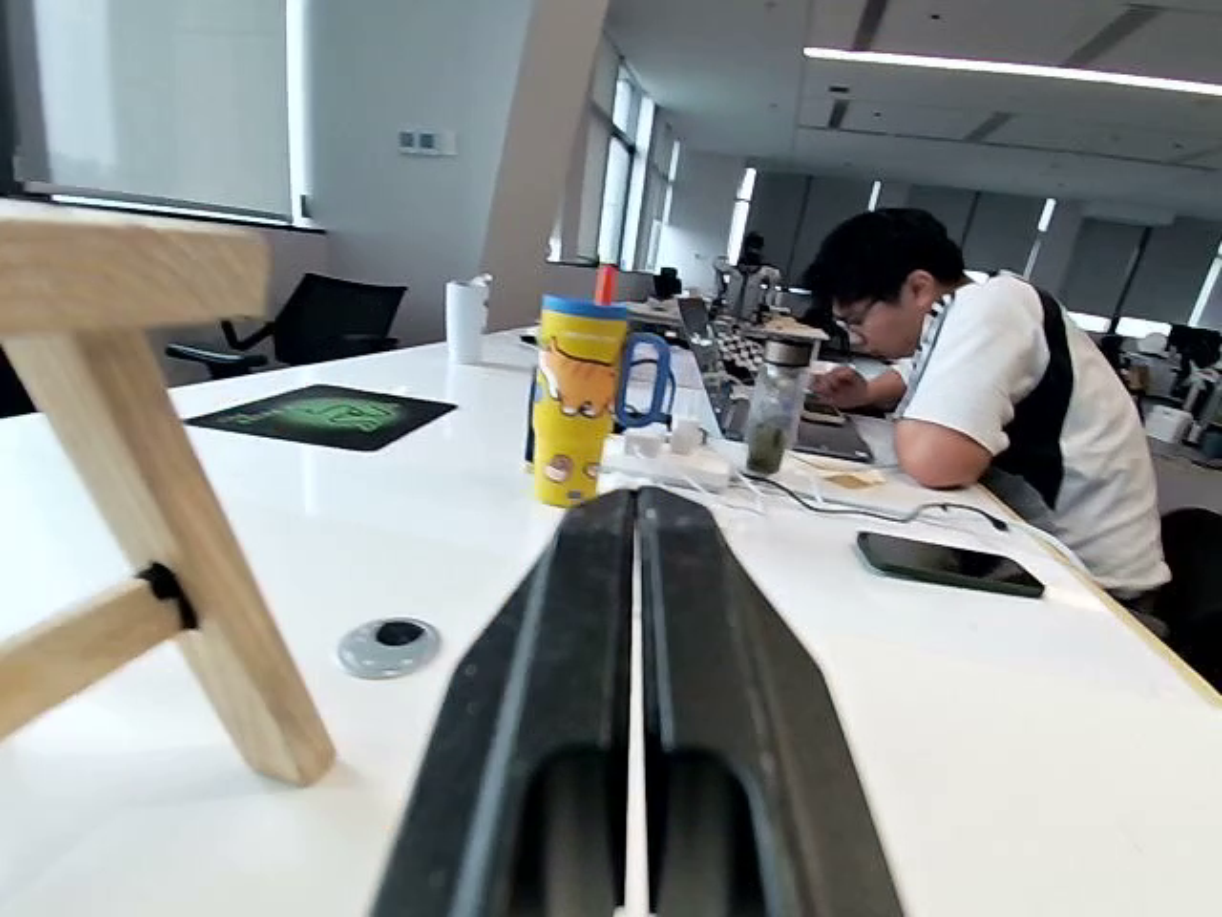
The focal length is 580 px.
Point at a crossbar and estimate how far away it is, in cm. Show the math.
Pixel: (77, 652)
Edges: (55, 614), (96, 683)
Span in the image = sqrt((96 - 55)^2 + (683 - 614)^2) = 80 px
Physical span: about 2.5 cm
Distance = focal length * physical span / span in the image = 580 * 2.5 / 80 = 18.1 cm
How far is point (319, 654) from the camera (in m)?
0.344
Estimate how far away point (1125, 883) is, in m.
0.261
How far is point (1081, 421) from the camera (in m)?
0.863
